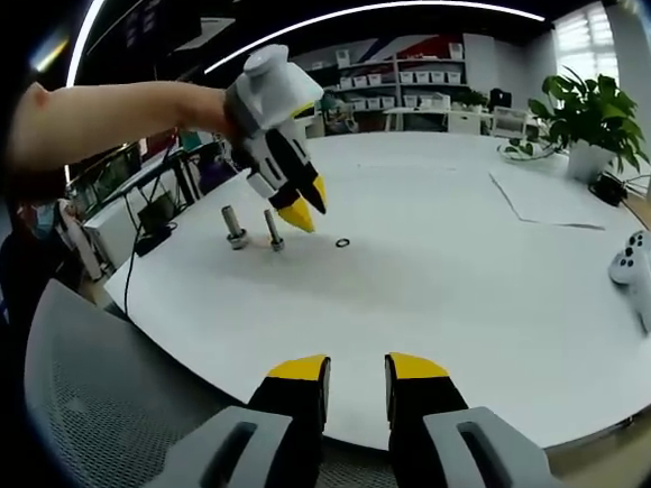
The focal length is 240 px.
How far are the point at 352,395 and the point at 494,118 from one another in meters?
3.308

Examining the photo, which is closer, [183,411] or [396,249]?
[183,411]

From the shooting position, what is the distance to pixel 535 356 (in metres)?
0.122

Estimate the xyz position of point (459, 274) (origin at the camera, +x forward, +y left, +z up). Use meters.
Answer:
(0.227, -0.145, -0.032)

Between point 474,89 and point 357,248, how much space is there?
531.0 cm

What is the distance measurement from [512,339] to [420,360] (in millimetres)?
132

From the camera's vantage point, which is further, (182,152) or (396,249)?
(182,152)

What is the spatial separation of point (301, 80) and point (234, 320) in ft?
0.825

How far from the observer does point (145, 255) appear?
45.8 centimetres

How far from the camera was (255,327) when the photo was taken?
0.747ft

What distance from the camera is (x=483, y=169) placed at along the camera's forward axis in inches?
18.62

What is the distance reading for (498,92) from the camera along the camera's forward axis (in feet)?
7.448

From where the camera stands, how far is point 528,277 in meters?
0.192

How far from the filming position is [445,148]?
0.677 metres

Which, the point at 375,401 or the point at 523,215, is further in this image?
the point at 523,215

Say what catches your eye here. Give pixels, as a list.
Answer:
- mesh chair (108,432)

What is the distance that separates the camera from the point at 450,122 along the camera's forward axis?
2410mm

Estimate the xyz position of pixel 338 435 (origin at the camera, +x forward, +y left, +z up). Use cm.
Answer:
(12.5, -0.6, -13.3)
